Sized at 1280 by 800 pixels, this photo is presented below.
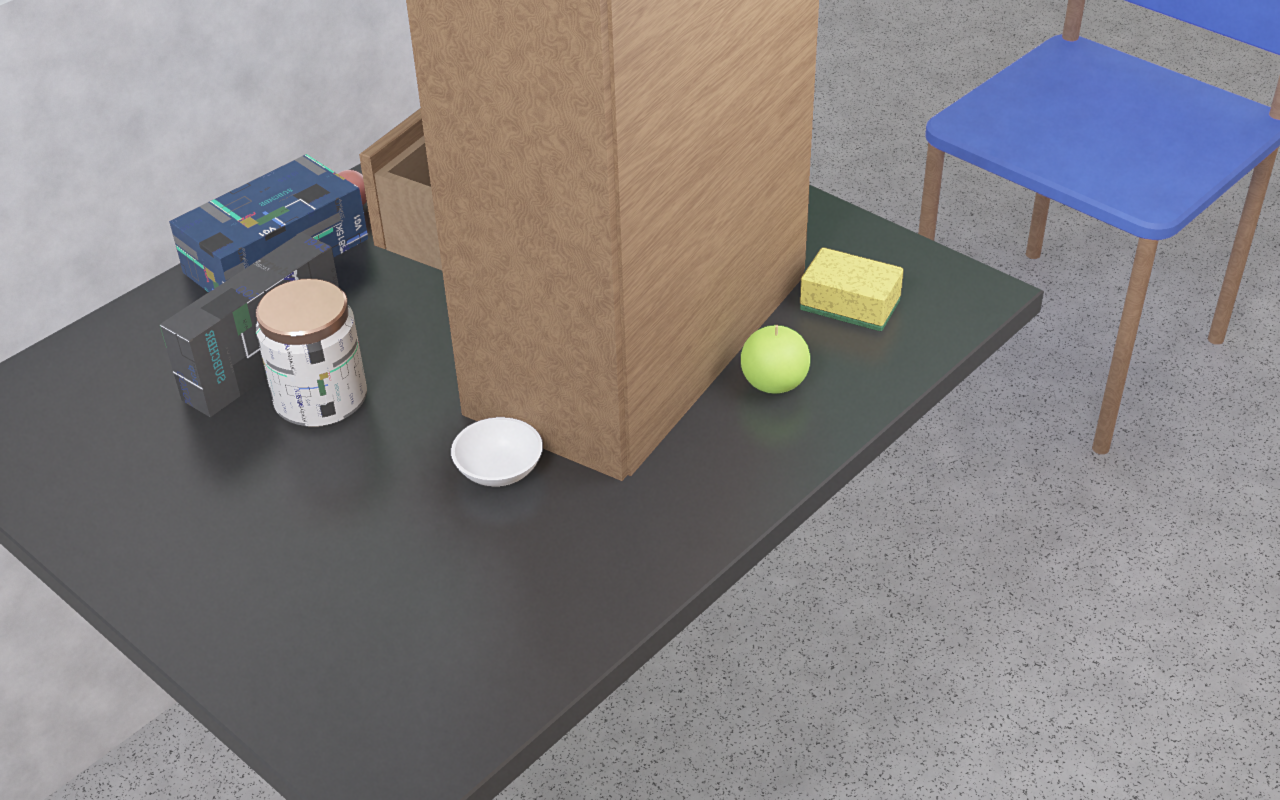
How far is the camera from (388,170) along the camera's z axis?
4.479 ft

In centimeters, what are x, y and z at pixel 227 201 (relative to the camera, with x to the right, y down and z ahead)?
(-41.7, -20.1, 160.5)

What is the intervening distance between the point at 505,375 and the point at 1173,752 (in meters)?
1.258

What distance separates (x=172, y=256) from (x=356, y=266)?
0.396 metres

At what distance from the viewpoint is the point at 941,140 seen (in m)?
2.496

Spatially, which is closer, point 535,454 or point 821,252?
point 535,454

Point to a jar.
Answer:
(311, 352)

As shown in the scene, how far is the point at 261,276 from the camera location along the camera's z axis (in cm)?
146.4

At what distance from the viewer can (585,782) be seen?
7.070ft

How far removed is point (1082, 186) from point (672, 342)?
48.19 inches

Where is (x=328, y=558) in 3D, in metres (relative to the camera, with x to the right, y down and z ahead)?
(-0.260, 0.132, 1.323)

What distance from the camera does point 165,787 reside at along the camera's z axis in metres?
2.166

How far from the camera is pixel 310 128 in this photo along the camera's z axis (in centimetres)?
198.8

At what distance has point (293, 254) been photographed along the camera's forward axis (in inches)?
58.61

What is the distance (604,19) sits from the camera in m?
1.092

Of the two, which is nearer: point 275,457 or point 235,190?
point 275,457

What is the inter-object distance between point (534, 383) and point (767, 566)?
1144 mm
